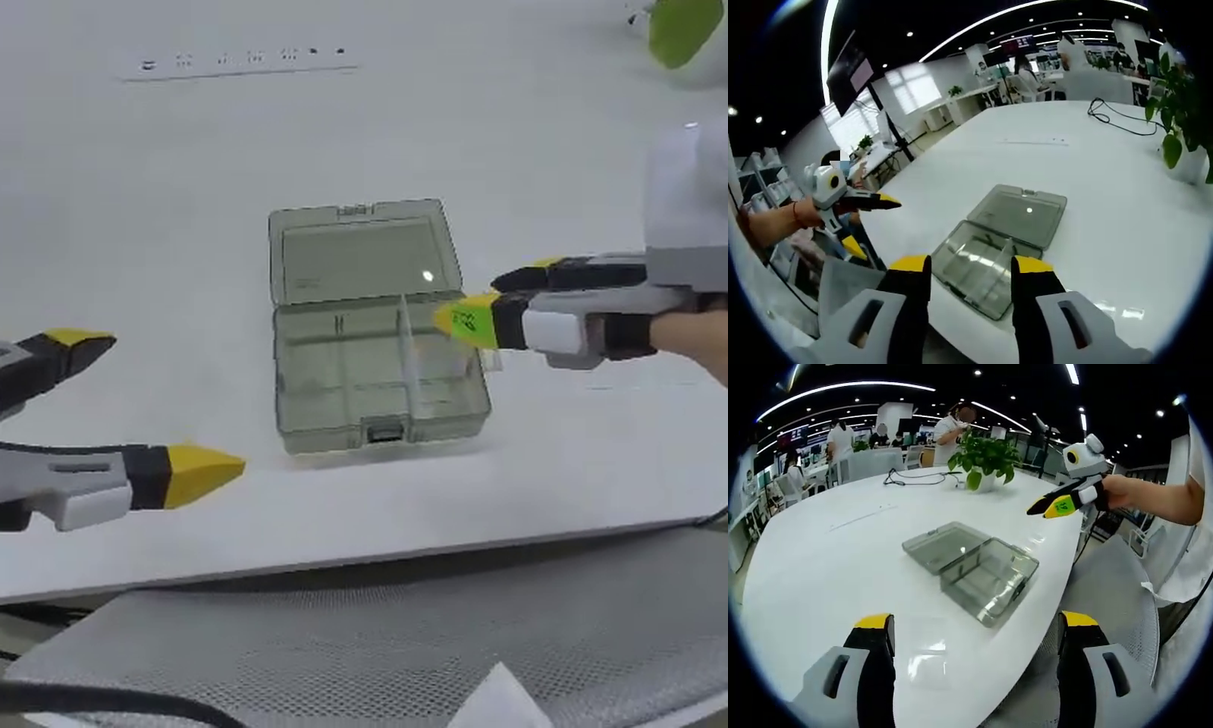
Measured point to point, the box at x=954, y=277 and the spot at x=998, y=198 are 181 mm apart.
Between the spot at x=967, y=124 and the box at x=954, y=277, the one closer to the camera is the box at x=954, y=277.
Comparing the spot at x=935, y=223 with the spot at x=946, y=102, the nearer to the camera is the spot at x=935, y=223.
The distance from the camera to the spot at x=1062, y=191 is 306 mm.
The spot at x=952, y=51 lies at roughly 4502 mm from the camera.
